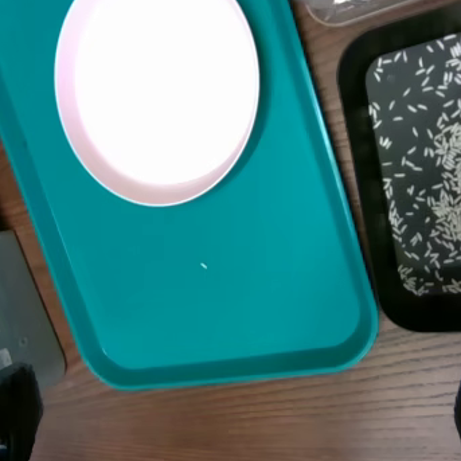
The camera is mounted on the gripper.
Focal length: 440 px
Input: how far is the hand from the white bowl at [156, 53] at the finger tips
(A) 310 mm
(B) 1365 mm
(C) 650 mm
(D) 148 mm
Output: A
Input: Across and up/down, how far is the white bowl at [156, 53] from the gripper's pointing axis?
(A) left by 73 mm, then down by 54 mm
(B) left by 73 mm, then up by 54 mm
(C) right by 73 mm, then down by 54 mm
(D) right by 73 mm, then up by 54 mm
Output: B
